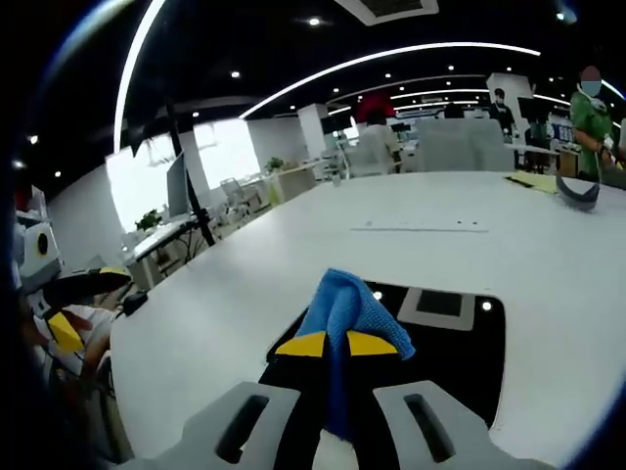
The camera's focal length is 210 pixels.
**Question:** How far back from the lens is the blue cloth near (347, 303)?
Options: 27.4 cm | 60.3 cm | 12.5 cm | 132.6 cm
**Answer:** 12.5 cm

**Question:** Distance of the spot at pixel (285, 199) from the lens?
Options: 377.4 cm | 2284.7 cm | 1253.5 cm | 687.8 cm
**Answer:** 377.4 cm

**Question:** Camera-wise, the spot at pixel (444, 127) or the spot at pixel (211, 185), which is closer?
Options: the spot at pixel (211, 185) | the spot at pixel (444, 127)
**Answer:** the spot at pixel (444, 127)

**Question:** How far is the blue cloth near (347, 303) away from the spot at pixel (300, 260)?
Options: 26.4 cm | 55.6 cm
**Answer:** 26.4 cm

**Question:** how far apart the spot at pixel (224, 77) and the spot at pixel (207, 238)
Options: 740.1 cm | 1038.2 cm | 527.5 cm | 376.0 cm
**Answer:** 376.0 cm

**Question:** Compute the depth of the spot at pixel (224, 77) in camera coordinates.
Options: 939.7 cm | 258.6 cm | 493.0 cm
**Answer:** 258.6 cm

